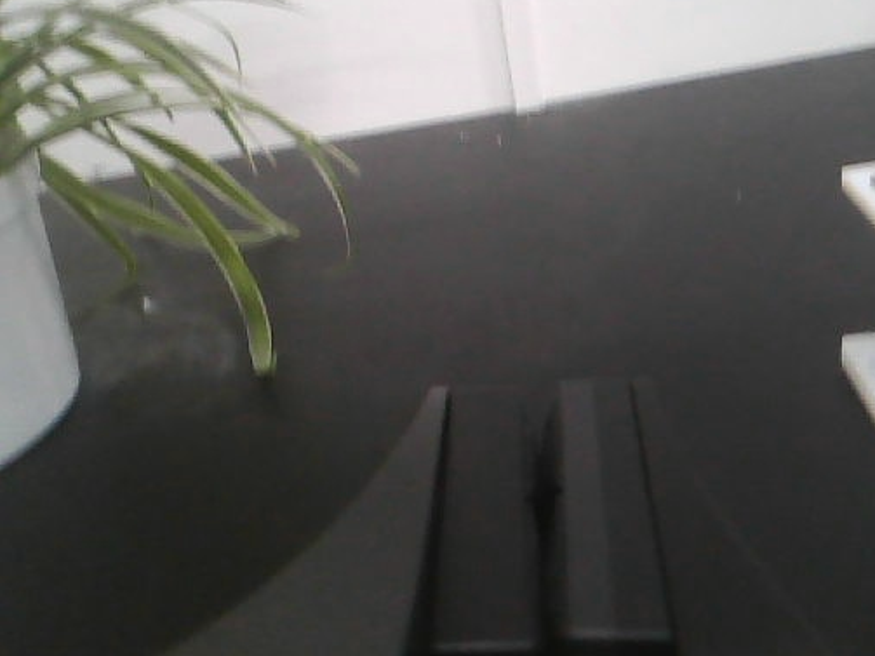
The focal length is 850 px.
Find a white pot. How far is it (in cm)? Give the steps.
Position in the image: (39, 373)
Endpoints: (38, 171), (38, 439)
Span in the image = 439 − 171 = 268 px
Real span ≈ 13.4 cm
Depth = focal length × real span ÷ span in the image = 850 × 13.4 ÷ 268 = 42.5 cm
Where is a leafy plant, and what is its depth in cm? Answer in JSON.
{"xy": [93, 68], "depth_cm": 45.6}
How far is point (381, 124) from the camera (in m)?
0.812
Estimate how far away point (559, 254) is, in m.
0.535
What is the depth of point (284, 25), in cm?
76.2
